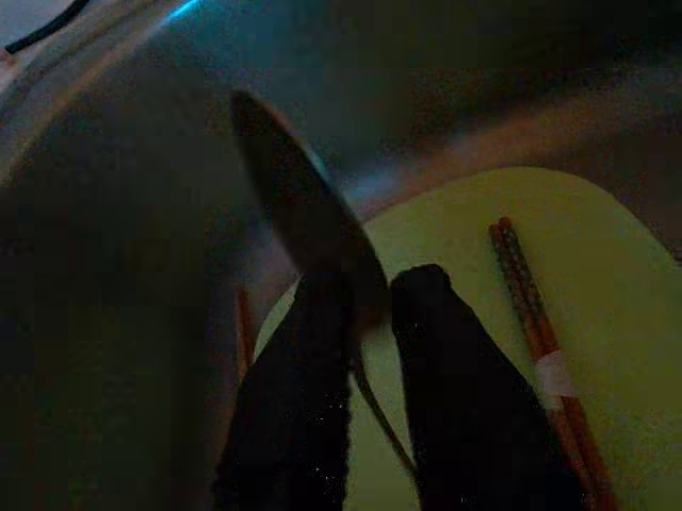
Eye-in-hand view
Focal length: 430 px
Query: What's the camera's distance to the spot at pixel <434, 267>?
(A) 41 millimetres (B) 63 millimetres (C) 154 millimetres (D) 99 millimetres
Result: D
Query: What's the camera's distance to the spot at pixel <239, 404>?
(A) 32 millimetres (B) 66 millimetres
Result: B
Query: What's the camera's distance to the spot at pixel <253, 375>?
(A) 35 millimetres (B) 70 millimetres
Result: B
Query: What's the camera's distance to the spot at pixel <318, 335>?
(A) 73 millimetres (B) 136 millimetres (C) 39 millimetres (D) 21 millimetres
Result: A
